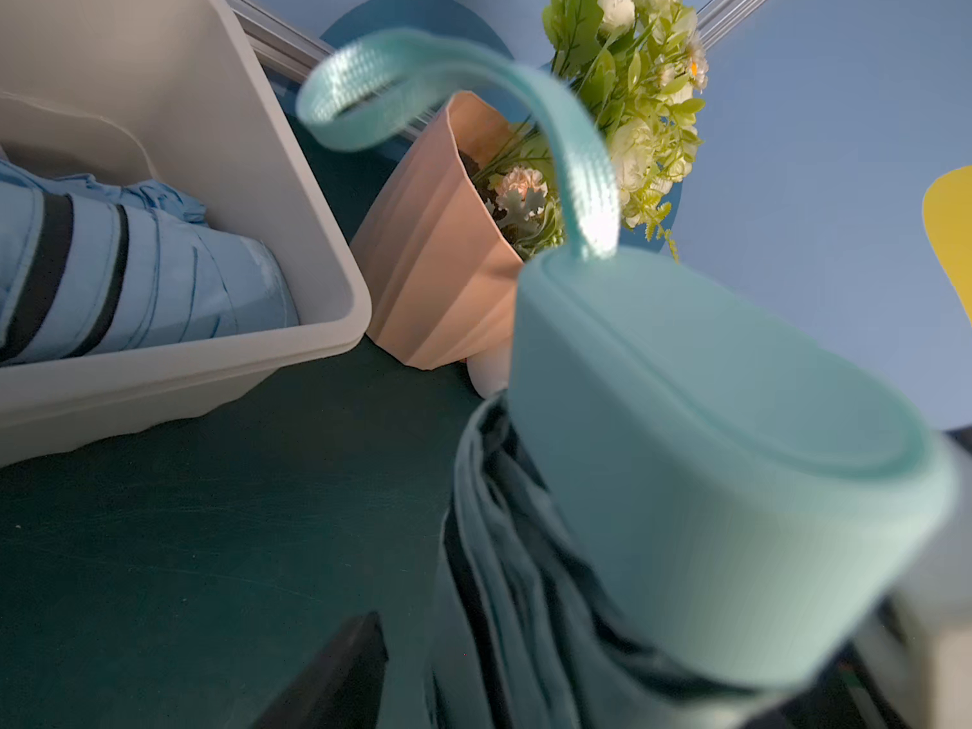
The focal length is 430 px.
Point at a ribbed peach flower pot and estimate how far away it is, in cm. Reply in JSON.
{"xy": [440, 266], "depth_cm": 34.0}
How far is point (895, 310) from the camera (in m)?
0.581
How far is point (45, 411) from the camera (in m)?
0.123
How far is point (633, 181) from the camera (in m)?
0.336
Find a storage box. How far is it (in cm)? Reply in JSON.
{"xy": [97, 51], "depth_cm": 22.1}
